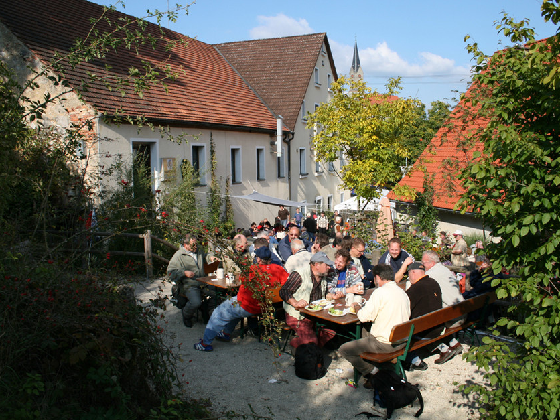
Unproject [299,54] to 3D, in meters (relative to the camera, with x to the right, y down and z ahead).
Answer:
(1.09, -8.55, 27.03)

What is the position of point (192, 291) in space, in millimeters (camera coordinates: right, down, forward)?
(-1368, 1280, 7723)

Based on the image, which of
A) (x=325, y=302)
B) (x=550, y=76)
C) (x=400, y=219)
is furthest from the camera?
(x=400, y=219)

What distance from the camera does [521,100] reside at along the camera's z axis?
382 cm

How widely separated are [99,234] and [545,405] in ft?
14.8

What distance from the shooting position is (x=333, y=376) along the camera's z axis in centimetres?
603

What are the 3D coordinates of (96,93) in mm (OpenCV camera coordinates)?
(-4973, -3154, 13374)

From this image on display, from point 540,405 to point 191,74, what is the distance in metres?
18.8

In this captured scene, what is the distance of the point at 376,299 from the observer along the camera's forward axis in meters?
5.57

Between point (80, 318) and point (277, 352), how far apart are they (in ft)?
6.10

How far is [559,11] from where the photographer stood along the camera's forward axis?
10.9 feet

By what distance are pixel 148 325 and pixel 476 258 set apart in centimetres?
838

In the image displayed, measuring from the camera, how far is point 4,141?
242 inches

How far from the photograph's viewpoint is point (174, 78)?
4.64 m

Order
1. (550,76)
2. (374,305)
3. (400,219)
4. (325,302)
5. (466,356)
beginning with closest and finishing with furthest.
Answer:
(550,76) < (466,356) < (374,305) < (325,302) < (400,219)

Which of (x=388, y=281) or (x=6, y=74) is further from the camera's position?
(x=6, y=74)

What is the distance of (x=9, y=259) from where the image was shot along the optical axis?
13.9 feet

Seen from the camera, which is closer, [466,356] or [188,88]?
[466,356]

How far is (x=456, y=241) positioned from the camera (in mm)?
11359

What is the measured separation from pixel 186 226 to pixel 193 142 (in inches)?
522

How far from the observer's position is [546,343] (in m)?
3.64

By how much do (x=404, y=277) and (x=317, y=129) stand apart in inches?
745

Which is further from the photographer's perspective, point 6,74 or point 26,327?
point 6,74
